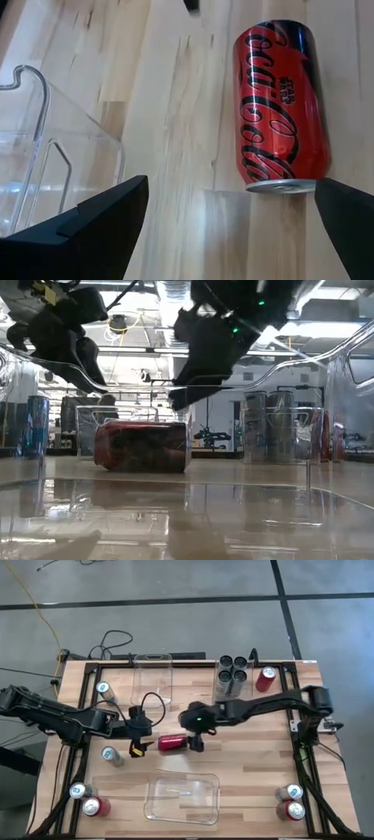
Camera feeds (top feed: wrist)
Does the can near 280,107 stretch wider than 0.03m? (Y/N)

Y.

Depth estimate for the can near 280,107, please. Answer in metres.

Roughly 0.163m.

